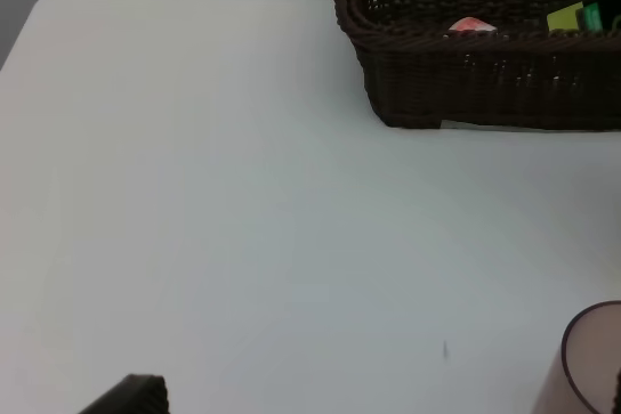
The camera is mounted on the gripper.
1. Relative distance to fingertips: is the cup at pixel 610,337 or the dark basket at pixel 521,76 closer?
A. the dark basket
B. the cup
B.
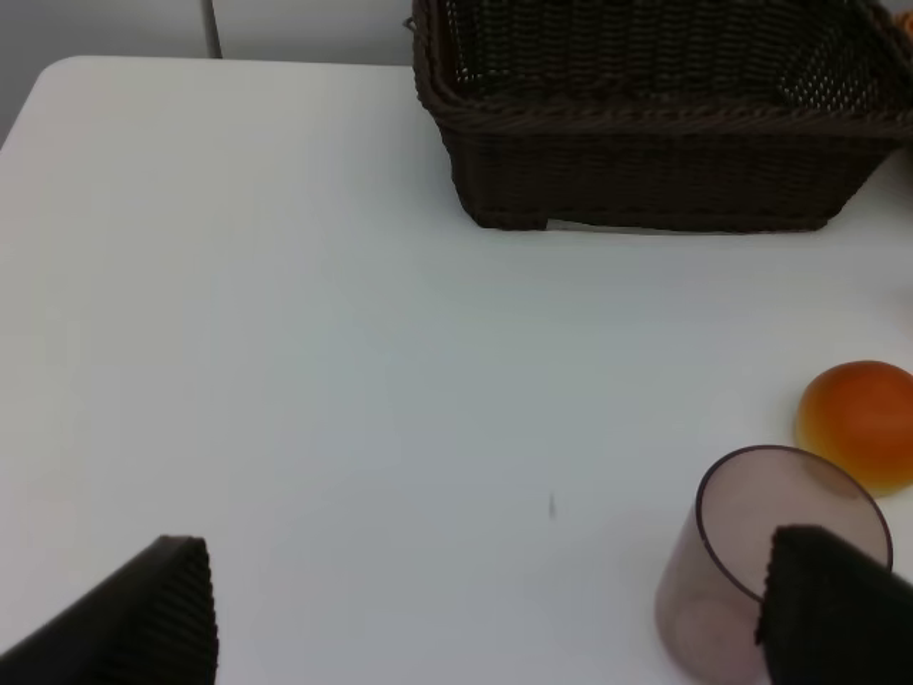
2. Relative distance to fingertips: is the translucent cup at pixel 762,488 or the red-orange fruit at pixel 853,420 closer?
A. the red-orange fruit
B. the translucent cup
B.
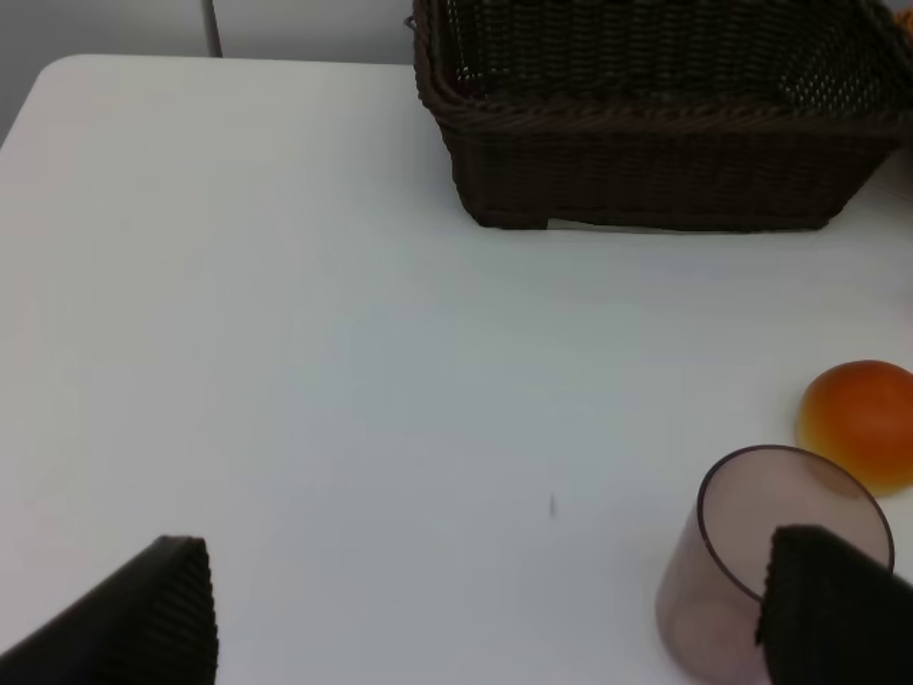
3. Relative distance to fingertips: is the dark basket at pixel 689,114 or the translucent cup at pixel 762,488 closer?
A. the translucent cup
B. the dark basket
A.
